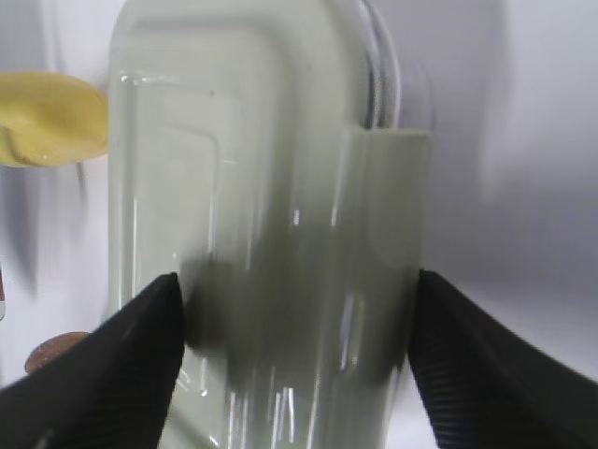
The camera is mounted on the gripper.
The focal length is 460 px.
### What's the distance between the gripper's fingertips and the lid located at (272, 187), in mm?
~37 mm

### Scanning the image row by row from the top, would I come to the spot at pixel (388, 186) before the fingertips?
yes

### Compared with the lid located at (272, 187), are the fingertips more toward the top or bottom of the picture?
bottom

